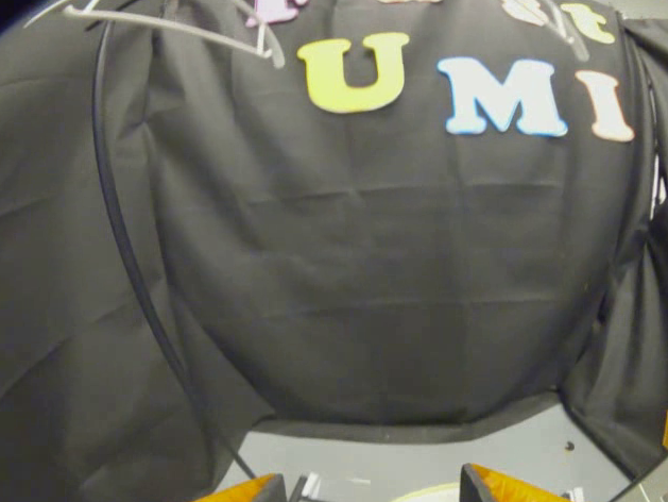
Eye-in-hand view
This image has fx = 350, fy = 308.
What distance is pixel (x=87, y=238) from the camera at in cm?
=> 73.3 cm
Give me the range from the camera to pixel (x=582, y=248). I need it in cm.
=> 75.6 cm
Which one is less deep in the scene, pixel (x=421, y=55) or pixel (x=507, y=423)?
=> pixel (x=421, y=55)
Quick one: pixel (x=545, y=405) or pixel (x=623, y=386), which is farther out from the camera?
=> pixel (x=545, y=405)
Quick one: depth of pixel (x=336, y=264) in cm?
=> 89.7 cm
